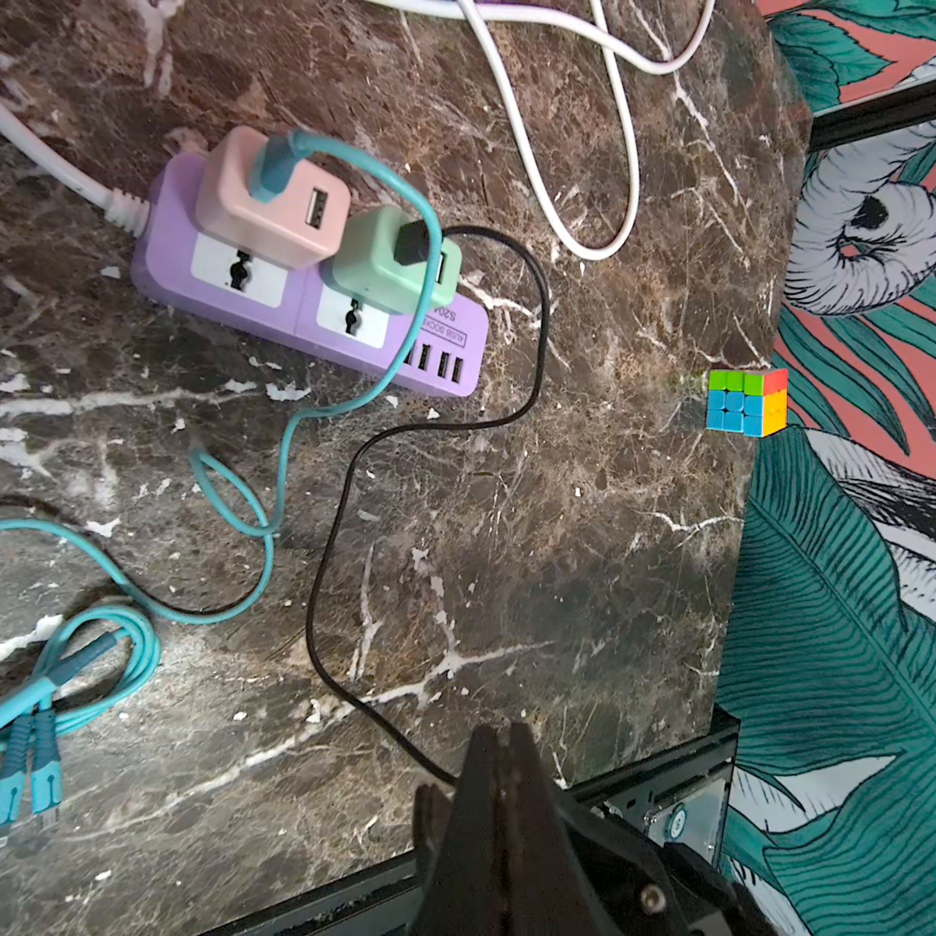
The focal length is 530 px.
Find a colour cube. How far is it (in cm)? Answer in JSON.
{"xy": [745, 398], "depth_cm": 50.0}
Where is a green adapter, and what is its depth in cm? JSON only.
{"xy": [376, 267], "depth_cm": 19.4}
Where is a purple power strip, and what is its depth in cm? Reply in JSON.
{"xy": [189, 271], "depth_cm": 19.3}
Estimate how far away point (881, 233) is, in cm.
63.8
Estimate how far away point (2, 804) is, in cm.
17.8
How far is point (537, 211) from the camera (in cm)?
34.7
